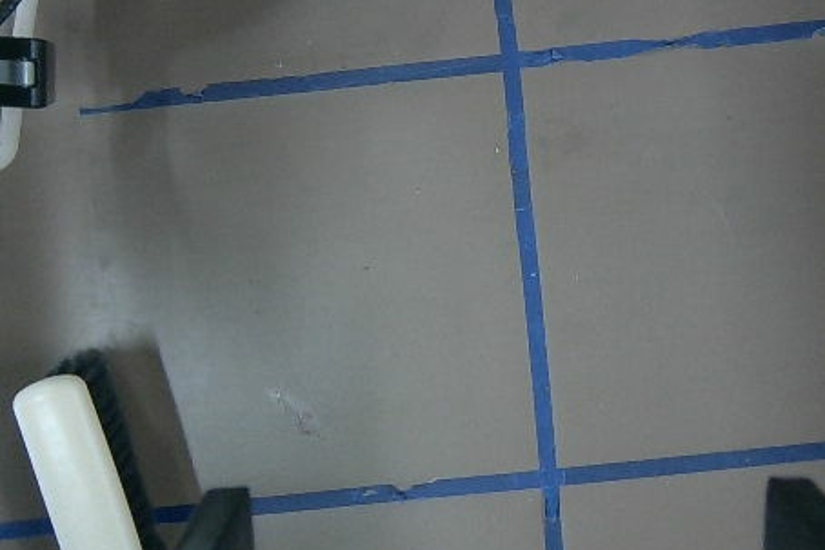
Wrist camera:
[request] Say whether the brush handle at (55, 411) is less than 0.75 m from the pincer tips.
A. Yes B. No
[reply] A
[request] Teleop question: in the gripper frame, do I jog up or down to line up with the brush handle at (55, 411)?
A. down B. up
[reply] A
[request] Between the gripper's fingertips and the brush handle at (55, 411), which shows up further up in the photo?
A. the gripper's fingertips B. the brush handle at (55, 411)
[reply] B
